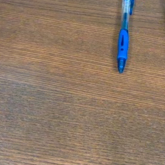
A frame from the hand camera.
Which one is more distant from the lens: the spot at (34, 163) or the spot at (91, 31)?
Farther: the spot at (91, 31)
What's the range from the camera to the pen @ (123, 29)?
Estimated at 228 millimeters.
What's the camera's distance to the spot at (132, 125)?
The depth is 190 millimeters.
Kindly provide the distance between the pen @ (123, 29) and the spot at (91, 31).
Close to 39 millimeters.
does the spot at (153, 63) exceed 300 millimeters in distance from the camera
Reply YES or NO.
NO
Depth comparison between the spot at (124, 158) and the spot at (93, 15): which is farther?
My answer is the spot at (93, 15).
